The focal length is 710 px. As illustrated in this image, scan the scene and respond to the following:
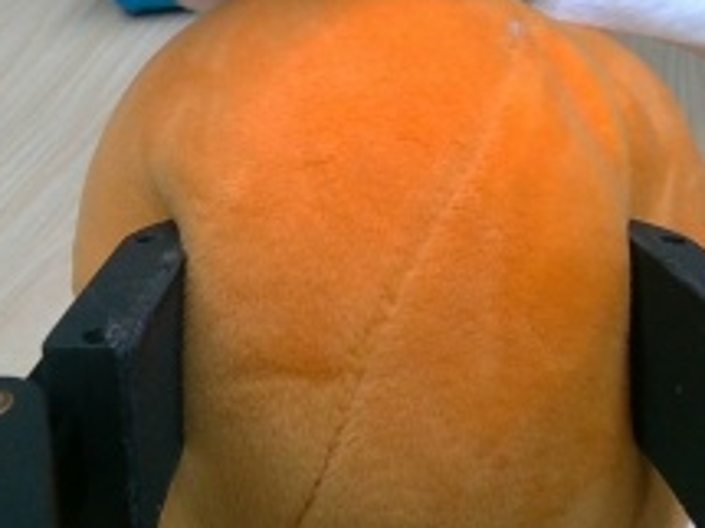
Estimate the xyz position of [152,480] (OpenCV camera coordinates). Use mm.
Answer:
(-20, 21, 71)

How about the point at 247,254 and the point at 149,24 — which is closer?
the point at 247,254

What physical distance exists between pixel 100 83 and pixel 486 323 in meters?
0.253

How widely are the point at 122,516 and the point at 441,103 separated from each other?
0.175 feet

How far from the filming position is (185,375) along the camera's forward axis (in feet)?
0.260

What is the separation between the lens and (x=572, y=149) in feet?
0.271

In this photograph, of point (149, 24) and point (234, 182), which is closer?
point (234, 182)

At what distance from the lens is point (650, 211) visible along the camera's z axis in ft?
0.323

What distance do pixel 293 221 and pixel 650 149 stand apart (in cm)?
5.5

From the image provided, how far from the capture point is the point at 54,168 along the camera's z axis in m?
0.251

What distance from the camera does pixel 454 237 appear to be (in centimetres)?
7.5

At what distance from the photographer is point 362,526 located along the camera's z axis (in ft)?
0.238

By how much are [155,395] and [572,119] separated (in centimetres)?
5.7

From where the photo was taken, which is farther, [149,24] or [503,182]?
[149,24]

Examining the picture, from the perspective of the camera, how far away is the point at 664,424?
0.261 ft

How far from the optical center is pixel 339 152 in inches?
3.01

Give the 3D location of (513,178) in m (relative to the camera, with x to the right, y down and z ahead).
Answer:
(0.018, -0.009, 0.078)

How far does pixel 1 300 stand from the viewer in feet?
0.697

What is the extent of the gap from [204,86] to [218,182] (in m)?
0.015

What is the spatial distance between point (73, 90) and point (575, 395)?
0.262 metres

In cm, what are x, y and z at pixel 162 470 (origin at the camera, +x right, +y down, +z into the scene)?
(-2.0, 2.1, 7.4)
